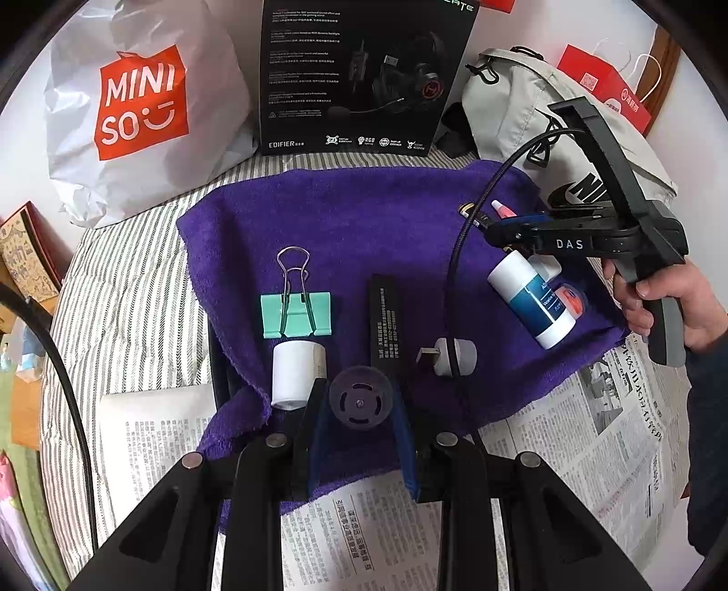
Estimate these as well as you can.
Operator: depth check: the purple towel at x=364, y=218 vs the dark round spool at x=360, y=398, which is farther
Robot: purple towel
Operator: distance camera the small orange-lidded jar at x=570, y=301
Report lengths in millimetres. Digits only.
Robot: 196
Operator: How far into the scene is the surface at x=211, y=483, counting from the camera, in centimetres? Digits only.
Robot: 6.2
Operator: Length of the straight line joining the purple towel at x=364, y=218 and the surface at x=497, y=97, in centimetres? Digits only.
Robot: 25.3
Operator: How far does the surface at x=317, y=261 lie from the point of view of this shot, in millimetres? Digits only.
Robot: 198
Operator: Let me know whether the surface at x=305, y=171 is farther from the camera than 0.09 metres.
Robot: yes
